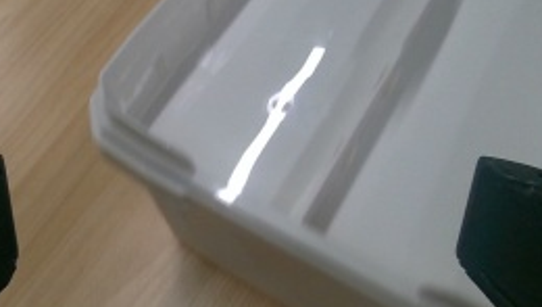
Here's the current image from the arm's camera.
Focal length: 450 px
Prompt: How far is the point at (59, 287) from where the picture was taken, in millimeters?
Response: 249

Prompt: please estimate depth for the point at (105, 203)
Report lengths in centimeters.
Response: 27.6

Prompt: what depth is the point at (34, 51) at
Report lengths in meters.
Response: 0.337

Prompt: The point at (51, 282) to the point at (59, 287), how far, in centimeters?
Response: 0.6

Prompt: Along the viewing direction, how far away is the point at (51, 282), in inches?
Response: 9.8

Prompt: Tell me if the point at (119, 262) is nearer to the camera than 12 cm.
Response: No.

